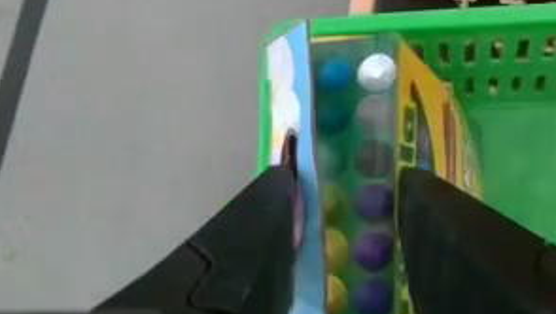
how far away is pixel 386,50 from the camera in this shot
Answer in inches. Digits only.
4
Which object lies further away from the lens, pixel 284,246 or pixel 4,207?
pixel 4,207
Relative to the camera, is pixel 186,222 nearer than pixel 545,122? (Y/N)
N
How far into the scene is pixel 55,244, counting from the camera? Answer in inches. Digits only.
54
How far away does pixel 521,216 sit from the point where this was shot? Answer in inches. Digits only.
8
